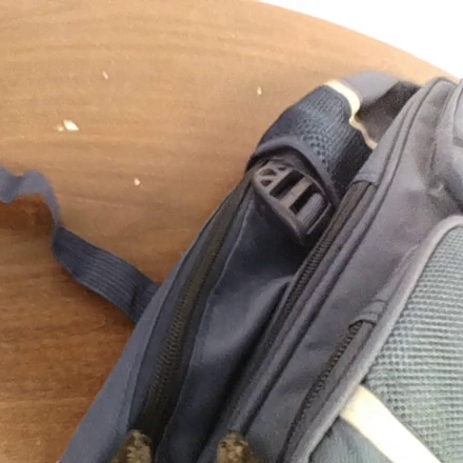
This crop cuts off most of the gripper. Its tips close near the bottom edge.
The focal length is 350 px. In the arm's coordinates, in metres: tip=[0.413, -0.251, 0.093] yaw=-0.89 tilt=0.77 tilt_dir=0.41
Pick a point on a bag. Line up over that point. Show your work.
Bag: pixel (379, 405)
Going straight down, the gripper lands at: (185, 446)
Error right in the picture ≈ 0.039 m
Error up in the picture ≈ 0.012 m
Picture right, in the arm's axes = (cos(yaw), sin(yaw)) = (cos(-0.89), sin(-0.89)) = (0.629, -0.777)
Picture up, in the arm's axes = (-sin(yaw), cos(yaw)) = (0.777, 0.629)
Move = error right · picture right + error up · picture up = 0.039 · (0.629, -0.777) + 0.012 · (0.777, 0.629) = (0.034, -0.023) m
Target = tip + move = (0.413, -0.251) + (0.034, -0.023) = (0.447, -0.274) m
Distance to move = √(0.034² + (-0.023)²) = 0.041 m
Already lined up (within 0.02 m)? 0.041 ≥ 0.02, so no
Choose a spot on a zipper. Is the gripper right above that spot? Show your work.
Zipper: pixel (170, 363)
Going straight down, the gripper lands at: (185, 446)
Error right in the picture ≈ -0.001 m
Error up in the picture ≈ 0.025 m
Picture right, in the arm's axes = (cos(yaw), sin(yaw)) = (cos(-0.89), sin(-0.89)) = (0.629, -0.777)
Picture up, in the arm's axes = (-sin(yaw), cos(yaw)) = (0.777, 0.629)
Move = error right · picture right + error up · picture up = -0.001 · (0.629, -0.777) + 0.025 · (0.777, 0.629) = (0.019, 0.017) m
Target = tip + move = (0.413, -0.251) + (0.019, 0.017) = (0.432, -0.234) m
Distance to move = √(0.019² + 0.017²) = 0.025 m
Lined up (within 0.02 m)? 0.025 ≥ 0.02, so no
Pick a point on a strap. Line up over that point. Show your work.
Strap: pixel (94, 267)
Going straight down, the gripper lands at: (185, 446)
Error right in the picture ≈ -0.028 m
Error up in the picture ≈ 0.073 m
Picture right, in the arm's axes = (cos(yaw), sin(yaw)) = (cos(-0.89), sin(-0.89)) = (0.629, -0.777)
Picture up, in the arm's axes = (-sin(yaw), cos(yaw)) = (0.777, 0.629)
Move = error right · picture right + error up · picture up = -0.028 · (0.629, -0.777) + 0.073 · (0.777, 0.629) = (0.039, 0.068) m
Target = tip + move = (0.413, -0.251) + (0.039, 0.068) = (0.452, -0.183) m
Distance to move = √(0.039² + 0.068²) = 0.078 m
Already lined up (within 0.02 m)? 0.078 ≥ 0.02, so no
